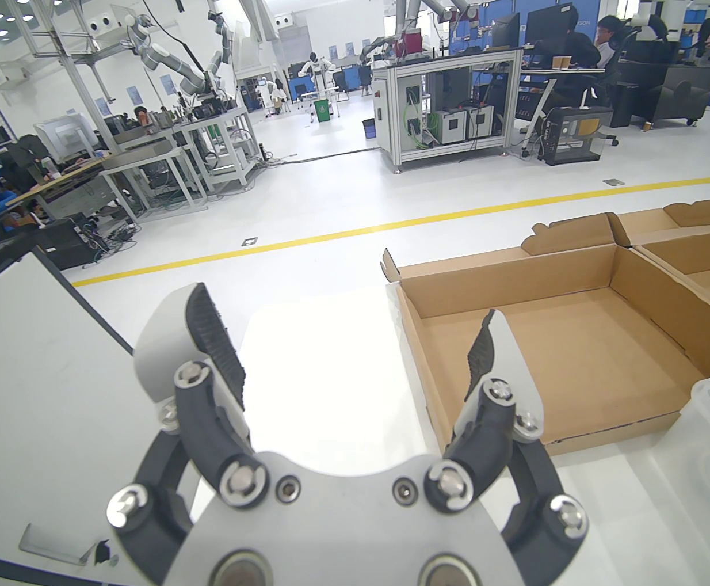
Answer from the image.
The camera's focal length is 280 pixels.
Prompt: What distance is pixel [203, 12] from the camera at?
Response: About 361.2 centimeters

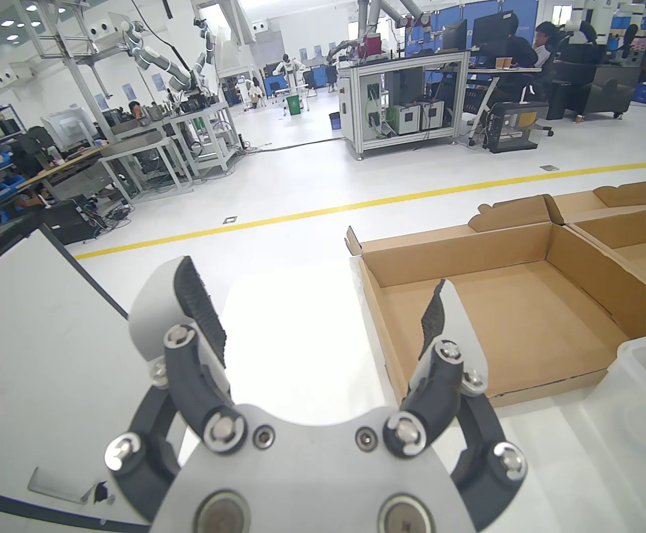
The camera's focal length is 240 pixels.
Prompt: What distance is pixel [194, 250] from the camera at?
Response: About 198.7 centimeters

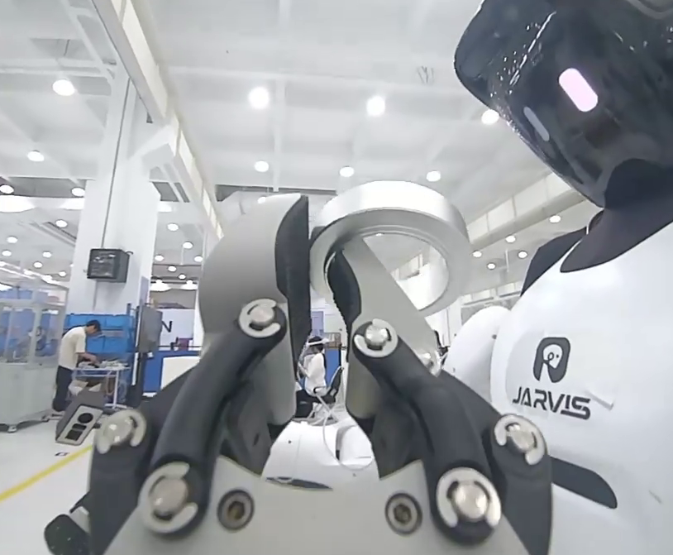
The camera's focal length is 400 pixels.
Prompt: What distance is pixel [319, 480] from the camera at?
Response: About 63.4 centimeters

